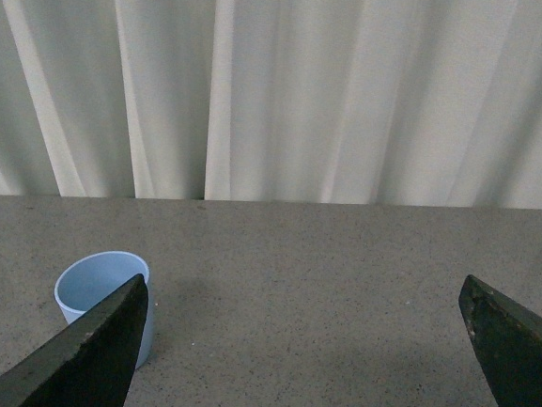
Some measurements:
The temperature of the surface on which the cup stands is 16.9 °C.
Q: distance from camera to pixel (x=173, y=110)?
A: 0.568 meters
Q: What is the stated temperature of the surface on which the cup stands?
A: 16.9 °C
Q: Work out how far pixel (x=504, y=390) is from the camera's viewpoint.
A: 0.083 meters
Q: Looking at this photo, is pixel (x=118, y=336) or pixel (x=124, y=271) farther from where the picture was taken?
A: pixel (x=124, y=271)
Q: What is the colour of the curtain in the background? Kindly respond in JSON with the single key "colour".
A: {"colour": "off-white"}
Q: Say the depth of the light-blue cup located at (x=88, y=283).
A: 0.358 meters
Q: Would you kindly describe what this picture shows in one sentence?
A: The picture shows a light-blue cup standing on a speckled grey-brown surface in front of a pale curtain, with two dark gripper fingers visible at the lower edges.
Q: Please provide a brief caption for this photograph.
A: Cup beside a robotic gripper
